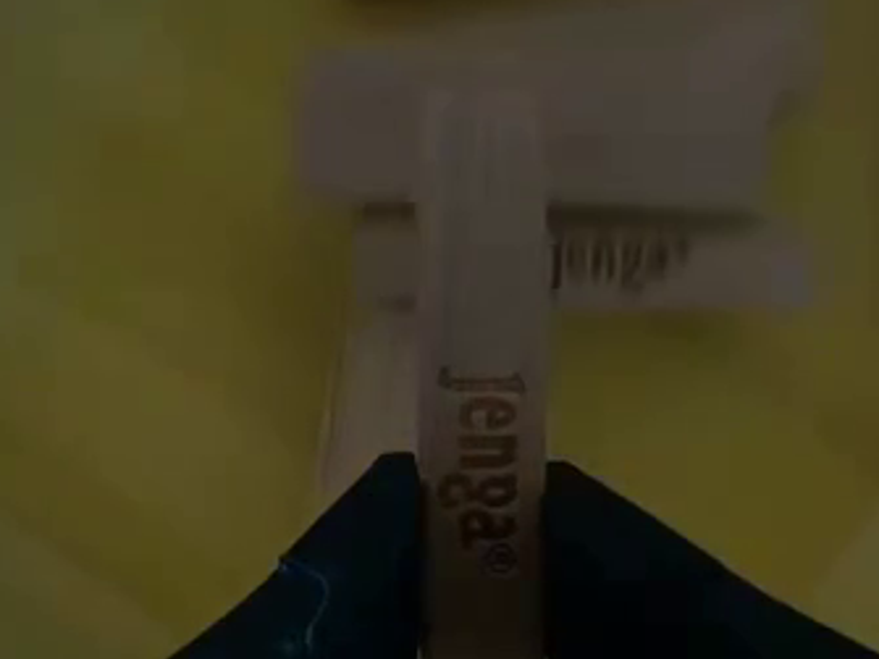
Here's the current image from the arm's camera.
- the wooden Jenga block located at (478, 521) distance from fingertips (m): 0.011
